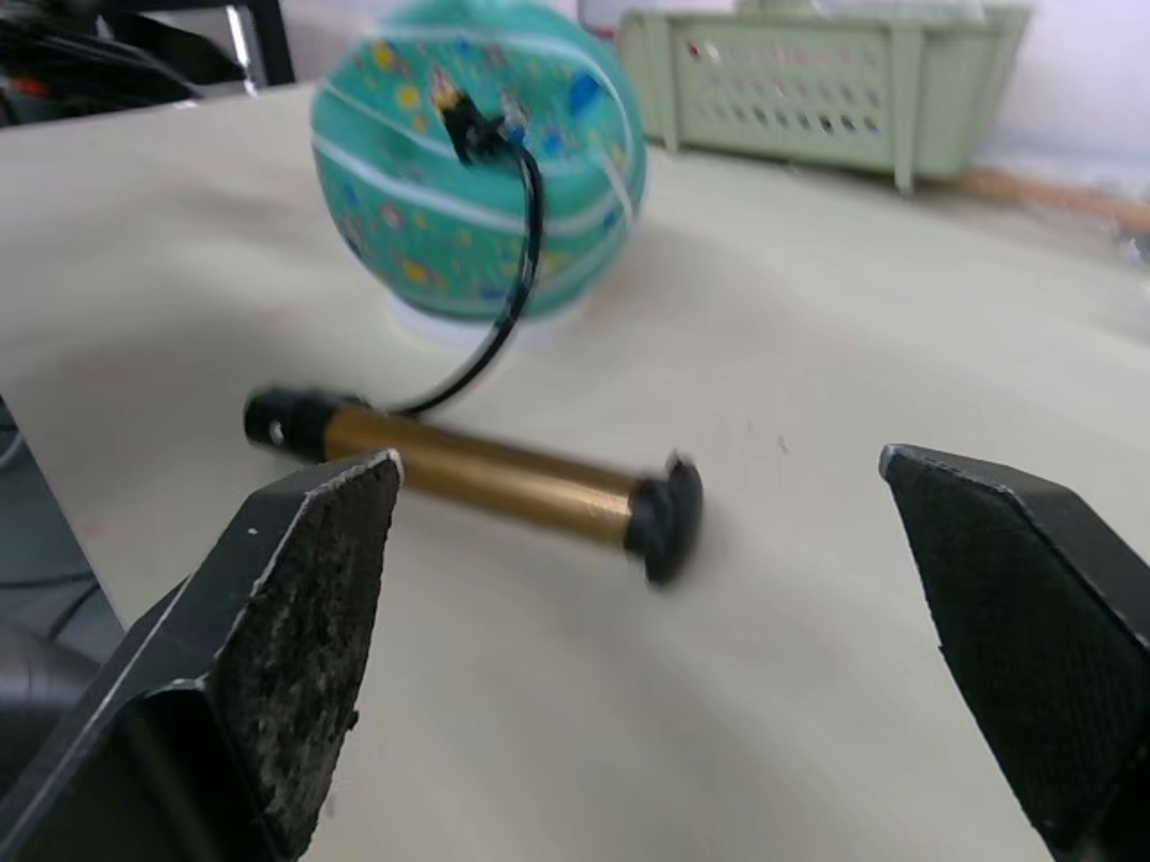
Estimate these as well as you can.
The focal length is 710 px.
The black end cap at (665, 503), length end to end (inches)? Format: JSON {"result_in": 1.9}
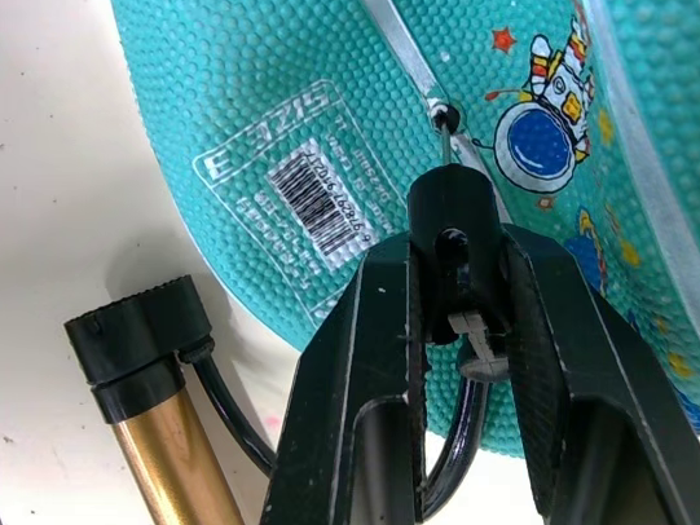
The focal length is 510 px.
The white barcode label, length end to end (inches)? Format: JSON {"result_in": 1.1}
